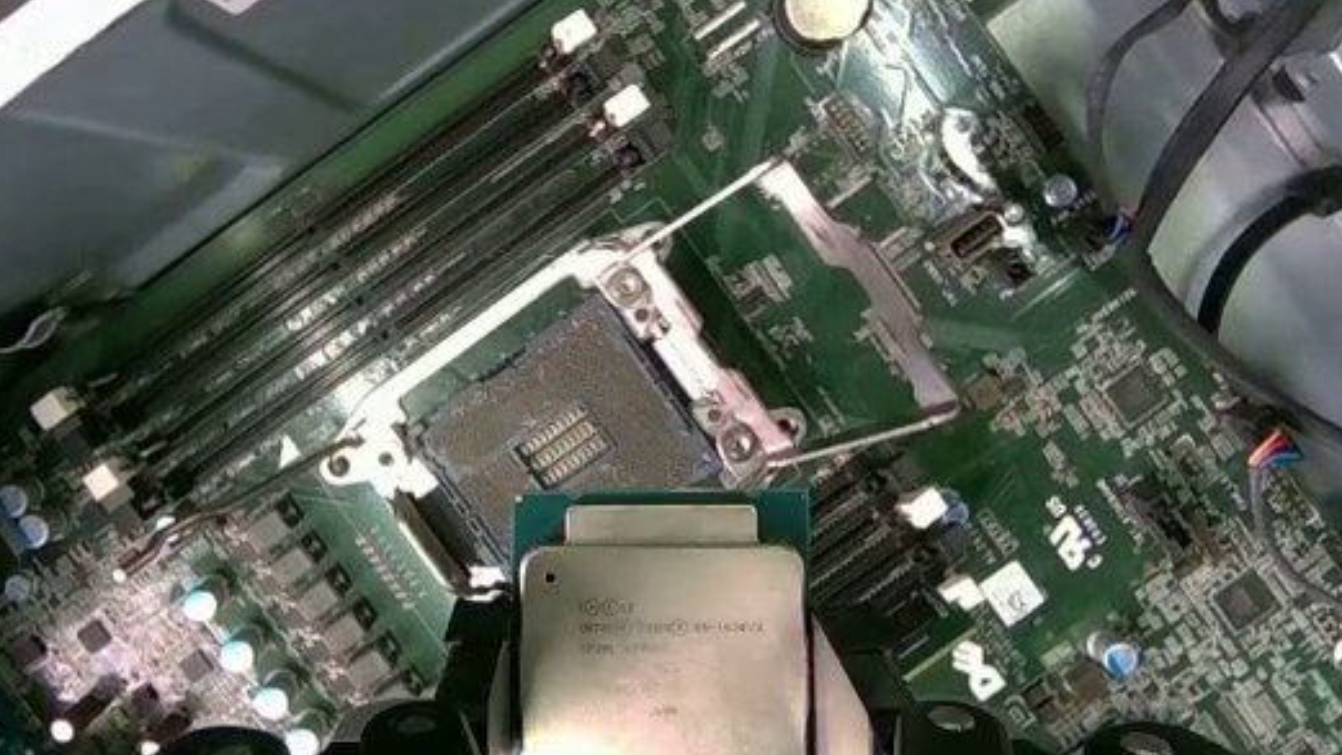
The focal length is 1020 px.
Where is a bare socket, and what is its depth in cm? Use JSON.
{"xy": [555, 439], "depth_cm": 24.6}
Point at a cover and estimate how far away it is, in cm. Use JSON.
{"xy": [866, 284], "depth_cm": 24.8}
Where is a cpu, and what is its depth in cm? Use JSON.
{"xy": [660, 676], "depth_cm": 14.5}
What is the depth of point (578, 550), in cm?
14.8
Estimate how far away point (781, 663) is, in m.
0.14
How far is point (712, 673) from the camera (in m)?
0.14
